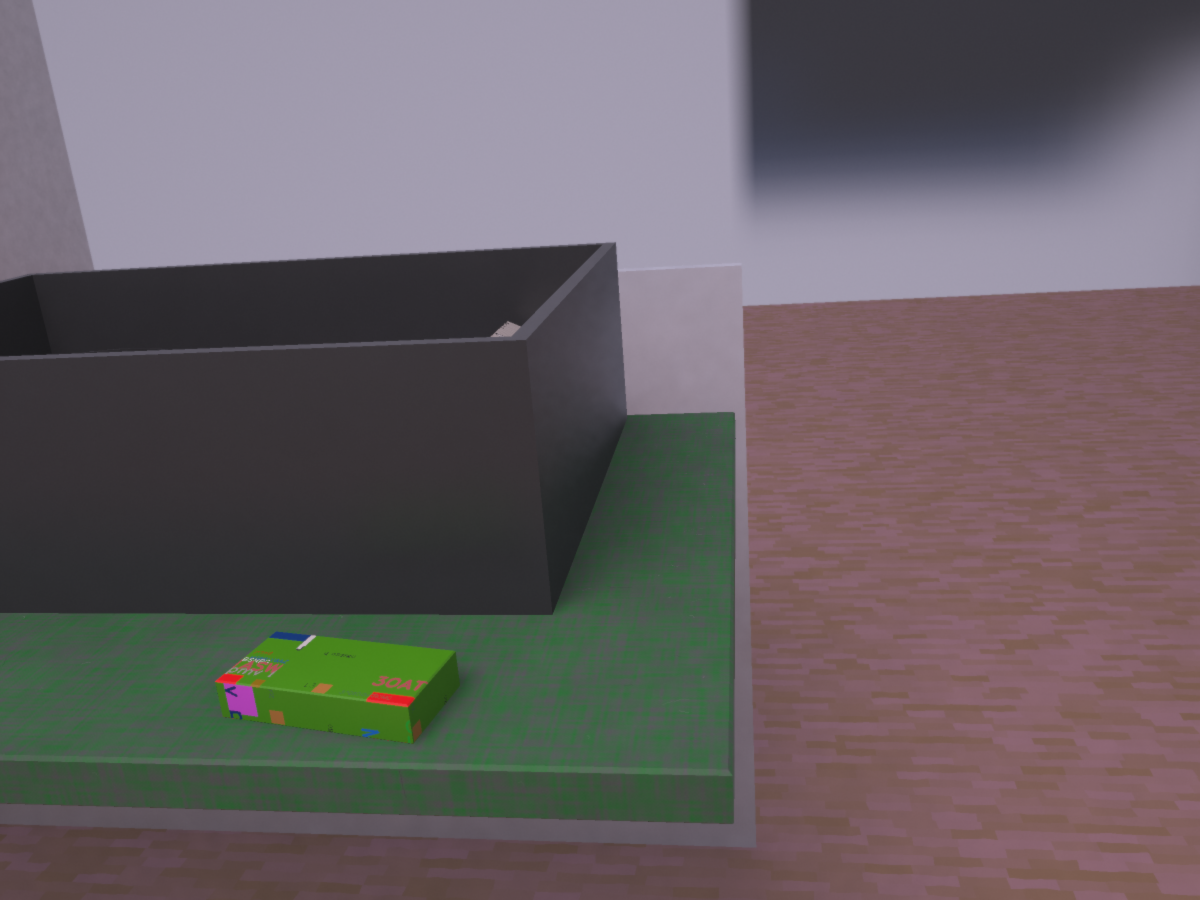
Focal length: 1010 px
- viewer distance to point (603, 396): 832 millimetres
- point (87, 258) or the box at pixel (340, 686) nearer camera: the box at pixel (340, 686)
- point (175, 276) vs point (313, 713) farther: point (175, 276)
